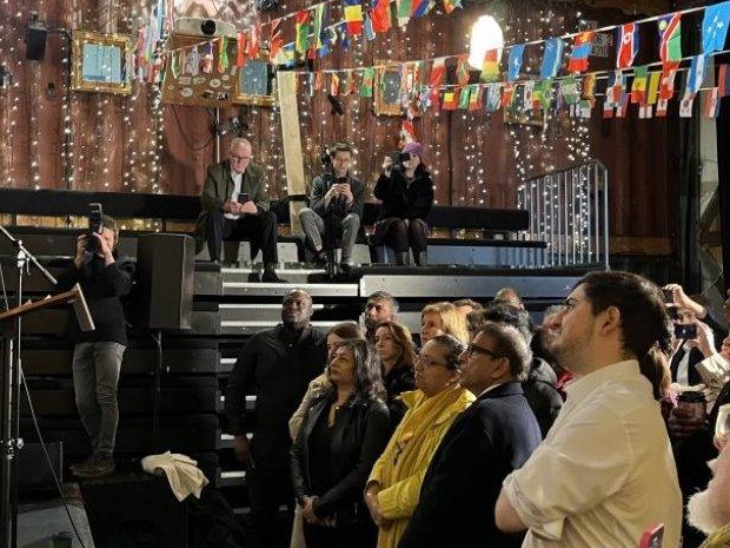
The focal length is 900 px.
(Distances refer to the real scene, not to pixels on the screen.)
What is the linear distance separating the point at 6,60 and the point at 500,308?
7658mm

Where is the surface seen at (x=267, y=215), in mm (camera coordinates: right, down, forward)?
(-904, -548, 8335)

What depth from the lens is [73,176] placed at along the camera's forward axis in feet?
34.2

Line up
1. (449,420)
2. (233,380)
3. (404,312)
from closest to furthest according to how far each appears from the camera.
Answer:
1. (449,420)
2. (233,380)
3. (404,312)

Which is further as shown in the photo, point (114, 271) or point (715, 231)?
point (715, 231)

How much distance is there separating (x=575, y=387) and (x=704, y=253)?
11252 millimetres

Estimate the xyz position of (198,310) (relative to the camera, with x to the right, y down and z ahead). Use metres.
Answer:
(-1.35, 0.30, 7.24)

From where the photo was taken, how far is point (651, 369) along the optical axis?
8.64 ft

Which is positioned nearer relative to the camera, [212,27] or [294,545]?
[294,545]

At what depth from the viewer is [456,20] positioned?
12.2 metres

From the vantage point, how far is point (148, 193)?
10407 millimetres

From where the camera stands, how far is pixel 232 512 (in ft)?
20.0

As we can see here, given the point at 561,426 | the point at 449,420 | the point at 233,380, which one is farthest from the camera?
the point at 233,380

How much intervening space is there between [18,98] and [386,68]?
4295 millimetres

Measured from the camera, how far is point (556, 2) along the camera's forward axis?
12.8 metres

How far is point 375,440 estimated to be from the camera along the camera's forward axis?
13.5 ft

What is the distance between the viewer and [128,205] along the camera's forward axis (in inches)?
384

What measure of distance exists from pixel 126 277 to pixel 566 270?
191 inches

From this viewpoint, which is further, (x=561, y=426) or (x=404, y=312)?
(x=404, y=312)

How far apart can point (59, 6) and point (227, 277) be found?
450cm

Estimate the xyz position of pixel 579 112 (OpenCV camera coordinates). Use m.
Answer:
(2.35, -1.78, 10.13)

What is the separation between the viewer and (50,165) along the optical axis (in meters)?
10.4

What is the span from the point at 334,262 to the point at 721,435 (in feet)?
23.5
